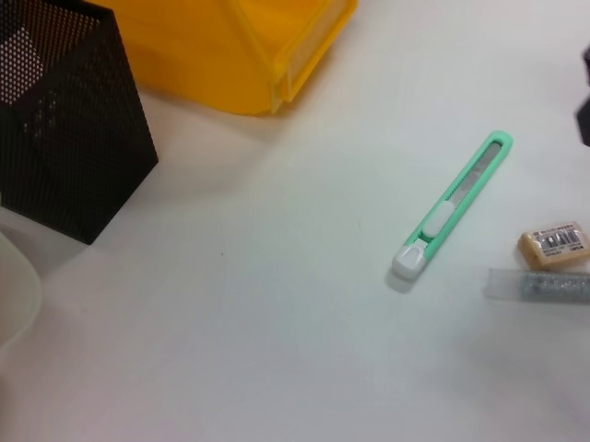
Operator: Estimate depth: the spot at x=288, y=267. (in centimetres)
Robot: It's about 31.0 centimetres away.
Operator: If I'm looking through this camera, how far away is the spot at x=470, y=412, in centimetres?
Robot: 26.6 centimetres, roughly.
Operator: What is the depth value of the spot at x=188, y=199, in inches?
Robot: It's 13.2 inches away.
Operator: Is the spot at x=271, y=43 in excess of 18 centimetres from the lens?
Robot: Yes
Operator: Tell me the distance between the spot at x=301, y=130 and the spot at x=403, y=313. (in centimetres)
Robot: About 14.1 centimetres, straight-line.
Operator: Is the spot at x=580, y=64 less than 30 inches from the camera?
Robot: Yes
